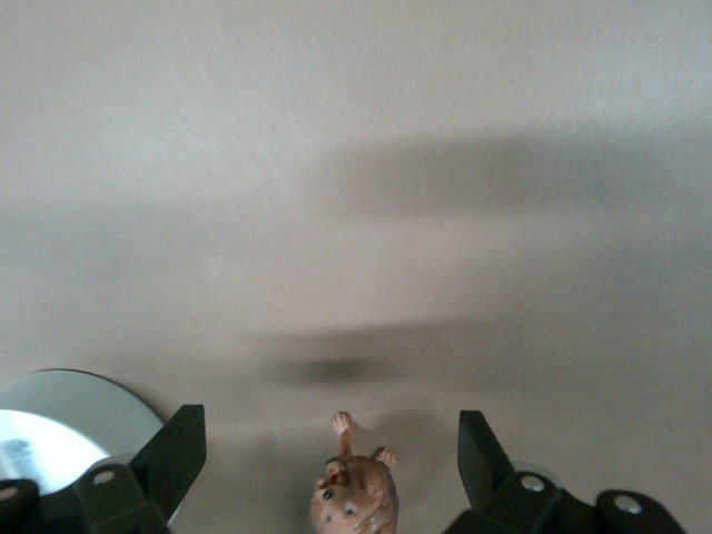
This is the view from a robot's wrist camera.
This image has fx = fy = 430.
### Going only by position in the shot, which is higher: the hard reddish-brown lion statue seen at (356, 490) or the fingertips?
The fingertips

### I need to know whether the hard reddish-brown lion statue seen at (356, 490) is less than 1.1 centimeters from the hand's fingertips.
Nope

